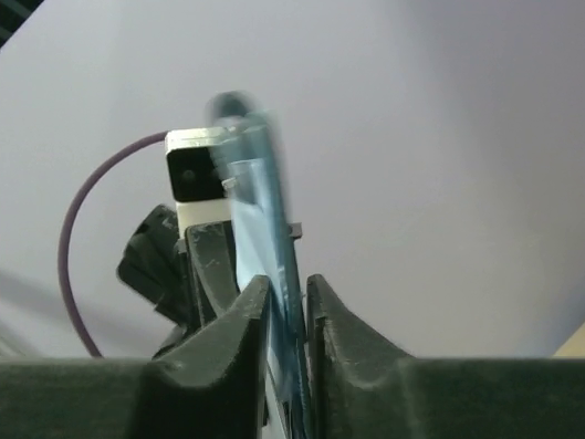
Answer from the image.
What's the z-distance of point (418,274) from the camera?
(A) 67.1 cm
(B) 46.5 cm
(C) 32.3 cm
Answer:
A
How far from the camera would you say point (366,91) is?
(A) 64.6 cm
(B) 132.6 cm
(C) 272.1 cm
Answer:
A
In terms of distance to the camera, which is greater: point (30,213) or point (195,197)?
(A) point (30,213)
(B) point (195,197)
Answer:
A
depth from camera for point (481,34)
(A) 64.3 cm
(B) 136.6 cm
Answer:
A
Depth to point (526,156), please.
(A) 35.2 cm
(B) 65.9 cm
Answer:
B
